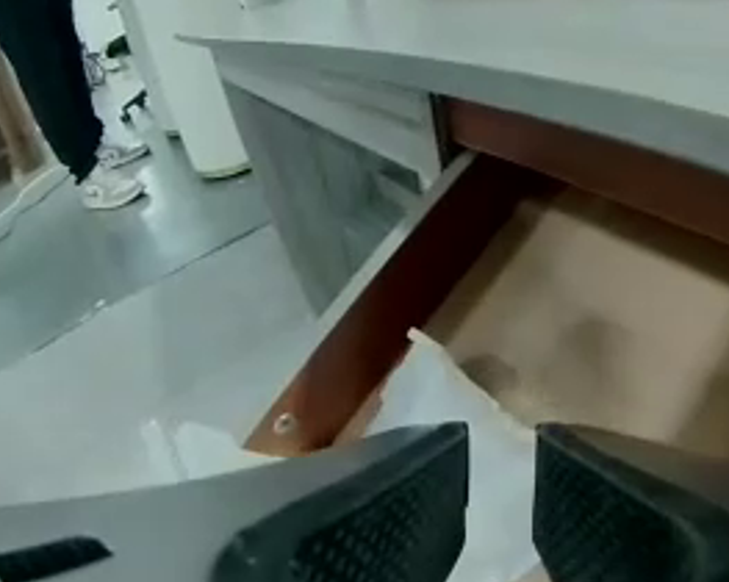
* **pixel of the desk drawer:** 383,309
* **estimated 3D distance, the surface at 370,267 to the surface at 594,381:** 4.8 inches.
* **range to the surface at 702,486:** 2.4 inches.
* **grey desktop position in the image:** 710,95
